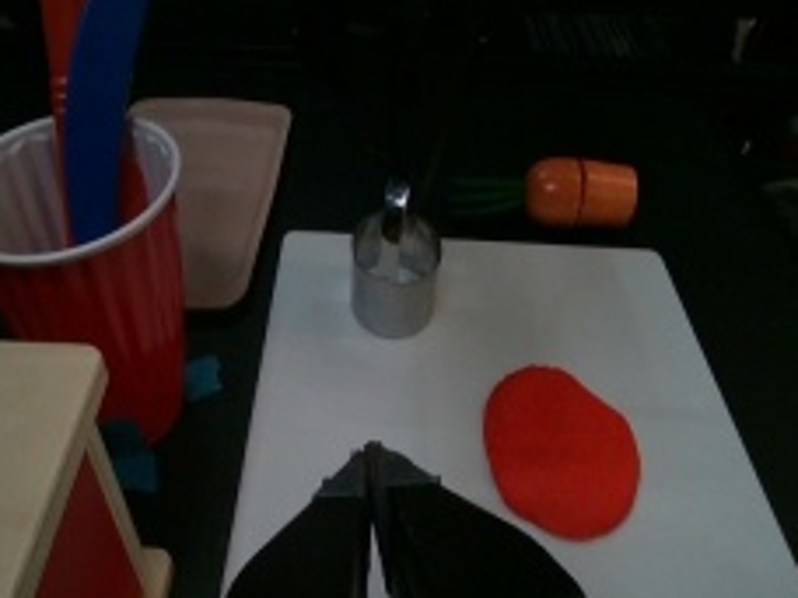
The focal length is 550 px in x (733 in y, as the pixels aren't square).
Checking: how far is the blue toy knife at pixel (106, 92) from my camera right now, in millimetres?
245 mm
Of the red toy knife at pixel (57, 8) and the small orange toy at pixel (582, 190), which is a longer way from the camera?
the small orange toy
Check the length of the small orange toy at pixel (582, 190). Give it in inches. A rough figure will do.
3 in
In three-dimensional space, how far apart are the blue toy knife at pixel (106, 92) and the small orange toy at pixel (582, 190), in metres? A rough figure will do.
0.30 m
